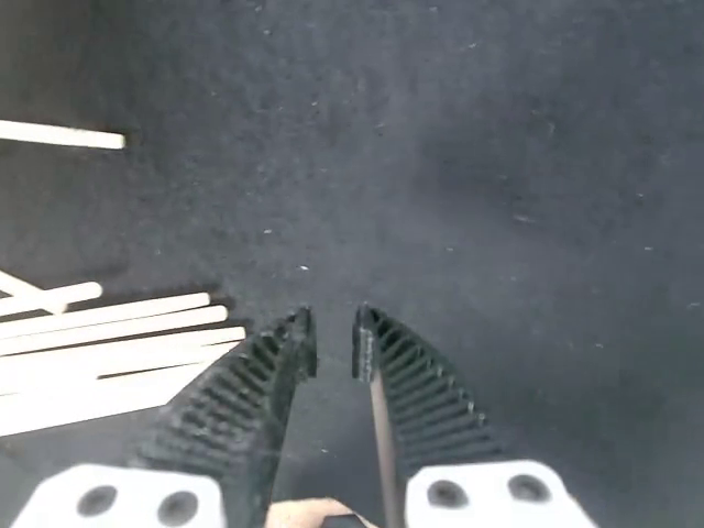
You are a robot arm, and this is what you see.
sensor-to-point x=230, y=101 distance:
17 cm.
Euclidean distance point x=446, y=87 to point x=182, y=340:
13 cm.
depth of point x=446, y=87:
17 cm.
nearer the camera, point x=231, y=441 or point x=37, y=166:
Point x=231, y=441.
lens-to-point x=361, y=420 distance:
20 cm.
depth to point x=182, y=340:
19 cm.
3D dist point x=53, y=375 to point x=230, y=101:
13 cm.
